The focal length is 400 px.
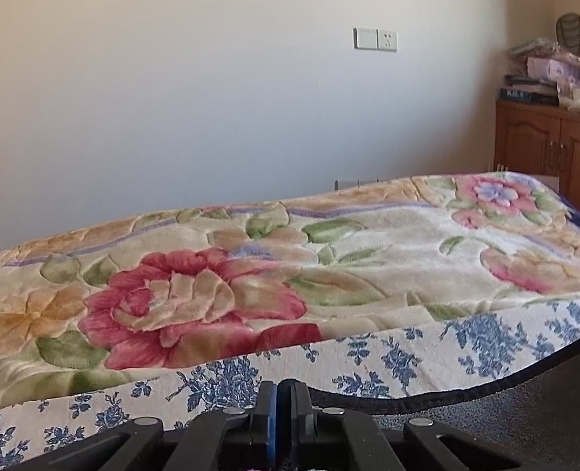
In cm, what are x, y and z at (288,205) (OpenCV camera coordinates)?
(-0.2, -5.1, 68.7)

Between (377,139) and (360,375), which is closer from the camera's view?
(360,375)

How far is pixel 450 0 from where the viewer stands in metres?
1.352

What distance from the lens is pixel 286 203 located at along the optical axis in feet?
2.276

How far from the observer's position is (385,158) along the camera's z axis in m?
1.530

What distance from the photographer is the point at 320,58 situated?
135.3 cm

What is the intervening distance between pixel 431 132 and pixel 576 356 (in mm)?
1473

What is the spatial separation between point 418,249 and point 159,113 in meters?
1.070

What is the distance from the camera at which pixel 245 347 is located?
351 mm

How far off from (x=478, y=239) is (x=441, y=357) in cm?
33.6

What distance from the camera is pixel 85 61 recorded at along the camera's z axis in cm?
116.5

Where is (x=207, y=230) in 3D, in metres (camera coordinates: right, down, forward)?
(-0.128, -0.009, 0.620)

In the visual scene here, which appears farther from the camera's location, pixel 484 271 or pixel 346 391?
pixel 484 271

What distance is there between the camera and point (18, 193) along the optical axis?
4.086 ft

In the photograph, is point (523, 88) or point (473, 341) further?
point (523, 88)

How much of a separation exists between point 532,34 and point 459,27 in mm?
435

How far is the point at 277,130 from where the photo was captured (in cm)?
141.0

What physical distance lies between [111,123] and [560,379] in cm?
140.8

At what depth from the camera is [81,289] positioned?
48.3cm

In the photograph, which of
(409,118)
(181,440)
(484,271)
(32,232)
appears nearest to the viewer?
(181,440)

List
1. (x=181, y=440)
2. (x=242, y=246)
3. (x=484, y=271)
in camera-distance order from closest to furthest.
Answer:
1. (x=181, y=440)
2. (x=484, y=271)
3. (x=242, y=246)

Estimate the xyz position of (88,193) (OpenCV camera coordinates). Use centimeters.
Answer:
(-71.8, -17.2, 132.0)

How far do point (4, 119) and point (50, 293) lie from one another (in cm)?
109.7
